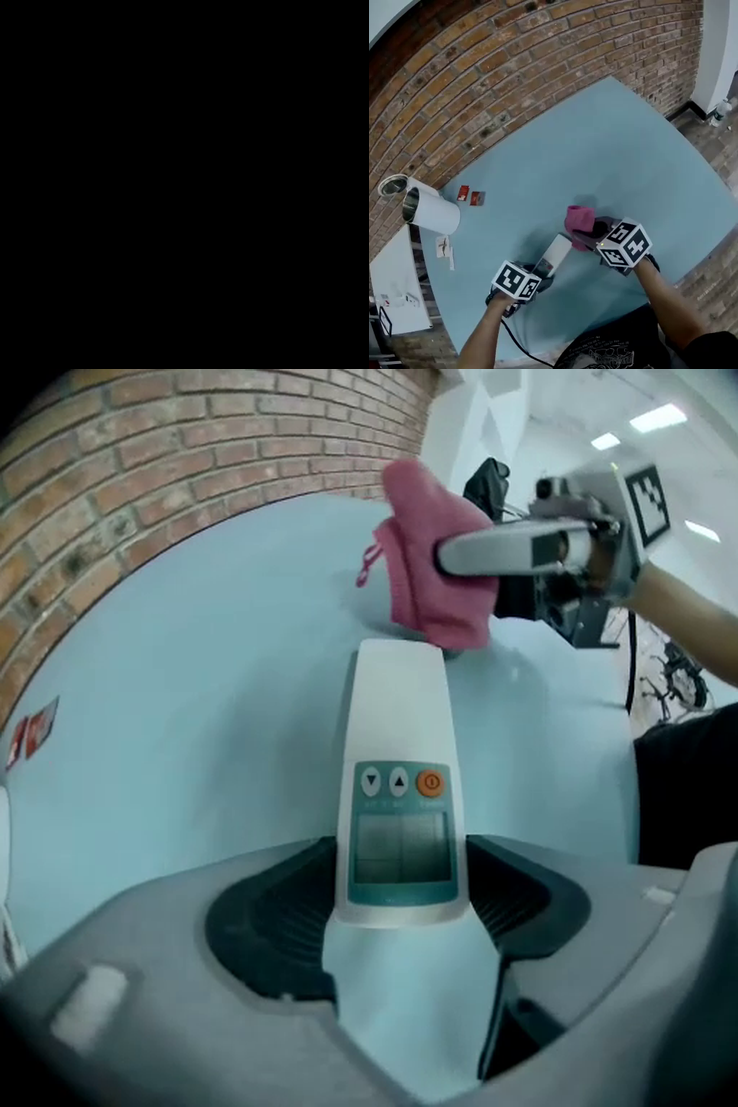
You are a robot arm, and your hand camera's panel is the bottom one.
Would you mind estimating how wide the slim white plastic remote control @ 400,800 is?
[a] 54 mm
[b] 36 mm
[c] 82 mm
a
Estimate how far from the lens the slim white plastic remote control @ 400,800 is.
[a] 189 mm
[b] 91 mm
b
